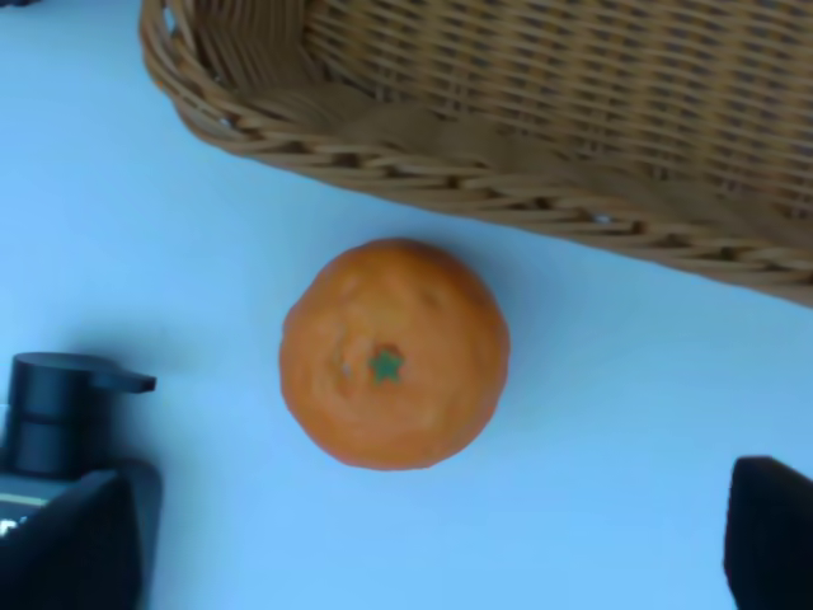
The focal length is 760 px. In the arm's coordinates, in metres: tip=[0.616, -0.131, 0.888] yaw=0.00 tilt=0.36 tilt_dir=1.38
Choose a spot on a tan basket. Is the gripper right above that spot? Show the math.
Tan basket: pixel (510, 116)
Spot straight below the gripper: (396, 400)
Gap right in the picture ≈ 0.042 m
Gap up in the picture ≈ 0.091 m
Picture right, in the arm's axes = (cos(yaw), sin(yaw)) = (cos(0.00), sin(0.00)) = (1.000, 0.000)
Picture up, in the arm's axes = (-sin(yaw), cos(yaw)) = (0.000, 1.000)
Move = gap right · picture right + gap up · picture up = 0.042 · (1.000, 0.000) + 0.091 · (0.000, 1.000) = (0.042, 0.091) m
Goal = tip + move = (0.616, -0.131) + (0.042, 0.091) = (0.658, -0.040) m
Distance to move = √(0.042² + 0.091²) = 0.100 m
Lined up (within 0.02 m)? 0.100 ≥ 0.02, so no
